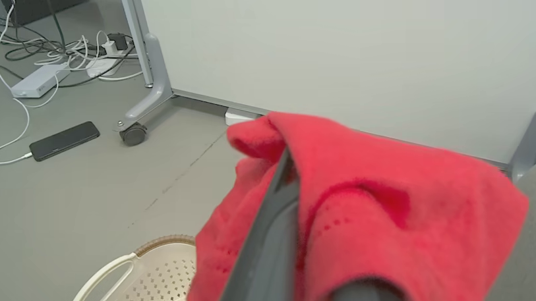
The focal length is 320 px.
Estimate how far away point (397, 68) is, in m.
0.677
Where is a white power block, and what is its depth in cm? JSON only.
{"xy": [31, 87], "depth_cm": 101.9}
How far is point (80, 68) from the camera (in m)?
1.165
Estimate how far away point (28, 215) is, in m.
0.666
